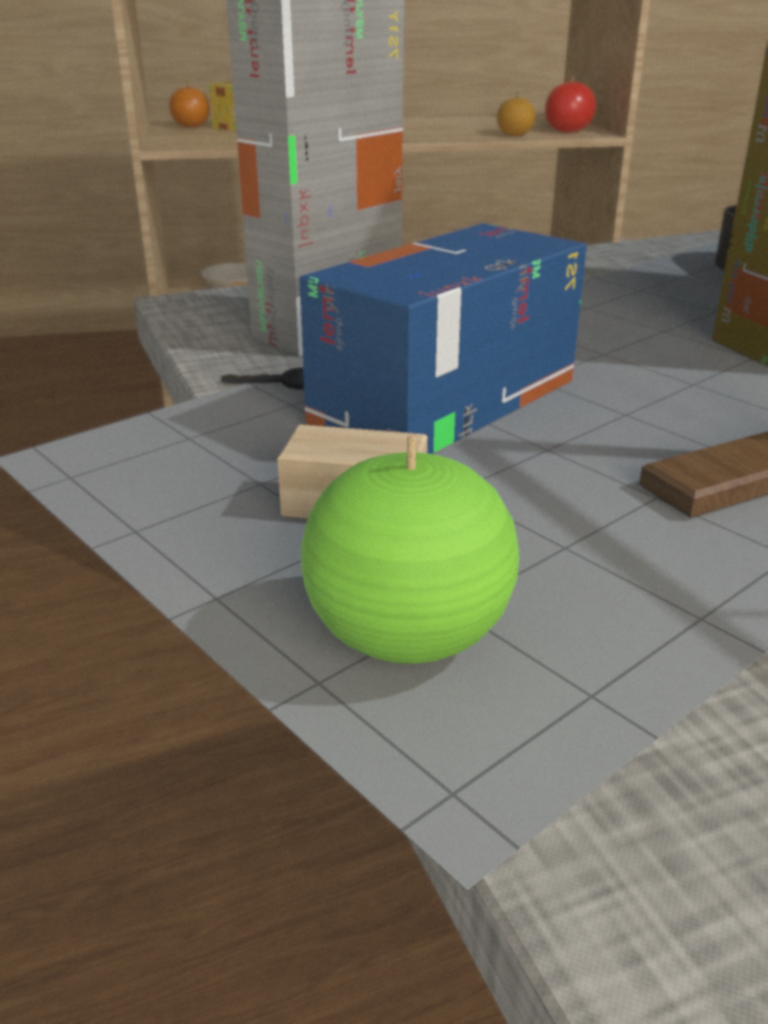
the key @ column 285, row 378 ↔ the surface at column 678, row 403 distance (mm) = 196
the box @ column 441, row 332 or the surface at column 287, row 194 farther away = surface at column 287, row 194
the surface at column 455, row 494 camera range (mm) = 258
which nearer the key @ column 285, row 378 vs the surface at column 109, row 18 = key @ column 285, row 378
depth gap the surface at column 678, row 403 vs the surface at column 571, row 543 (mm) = 110
